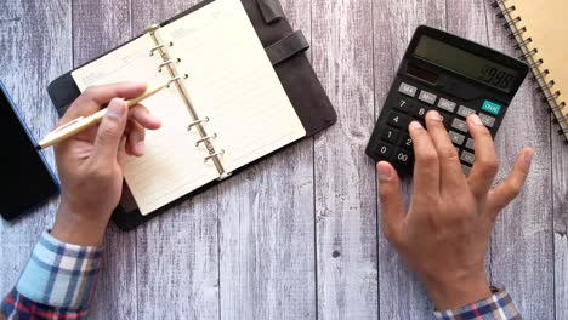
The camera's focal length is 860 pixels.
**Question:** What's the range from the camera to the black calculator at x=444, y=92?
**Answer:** 856 millimeters

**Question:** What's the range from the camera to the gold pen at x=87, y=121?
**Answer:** 803 millimeters

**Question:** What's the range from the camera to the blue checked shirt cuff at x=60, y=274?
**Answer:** 847 millimeters

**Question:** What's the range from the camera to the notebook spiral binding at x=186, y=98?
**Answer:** 872 millimeters

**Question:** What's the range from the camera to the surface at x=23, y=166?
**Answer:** 876 millimeters

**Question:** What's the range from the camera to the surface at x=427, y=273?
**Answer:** 842 millimeters

